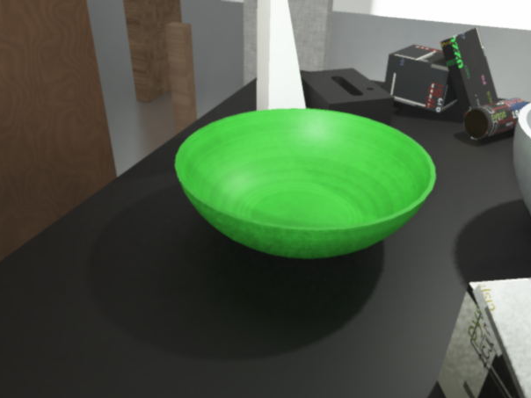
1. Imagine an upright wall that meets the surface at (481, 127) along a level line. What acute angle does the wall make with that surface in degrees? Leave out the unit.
0
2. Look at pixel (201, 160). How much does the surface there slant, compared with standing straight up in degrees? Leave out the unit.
27
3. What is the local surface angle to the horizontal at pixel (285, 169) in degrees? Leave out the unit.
36
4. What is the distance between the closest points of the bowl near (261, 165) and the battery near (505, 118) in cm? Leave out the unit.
15.4
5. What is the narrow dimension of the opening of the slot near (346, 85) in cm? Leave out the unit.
1.3
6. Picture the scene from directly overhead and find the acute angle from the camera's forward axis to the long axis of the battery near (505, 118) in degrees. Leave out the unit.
61
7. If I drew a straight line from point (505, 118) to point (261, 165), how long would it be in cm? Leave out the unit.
26.4
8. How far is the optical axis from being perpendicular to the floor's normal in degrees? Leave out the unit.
32
